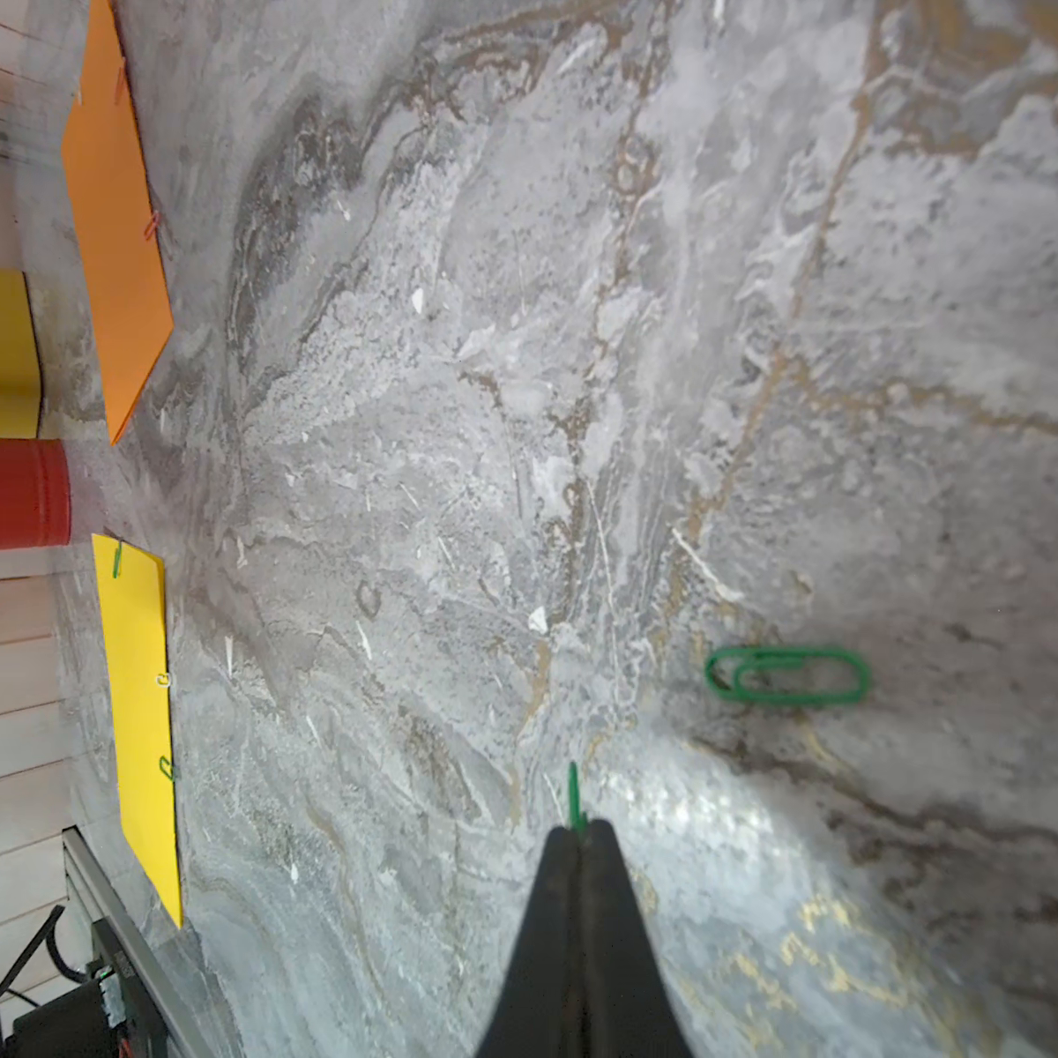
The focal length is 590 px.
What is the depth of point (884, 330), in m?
0.086
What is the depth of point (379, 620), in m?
0.184
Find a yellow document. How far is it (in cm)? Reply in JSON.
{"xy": [127, 570], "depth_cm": 38.7}
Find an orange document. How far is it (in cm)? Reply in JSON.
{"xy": [98, 148], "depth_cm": 36.5}
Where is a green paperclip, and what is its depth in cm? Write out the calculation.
Location: (756, 659)
Edges: (704, 675), (870, 678)
Size in pixels = √((870 - 704)² + (678 - 675)²) = 166 px
Physical size ≈ 2.8 cm
Distance = focal length · physical size / size in pixels = 590 · 2.8 / 166 = 10.0 cm
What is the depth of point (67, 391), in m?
0.497
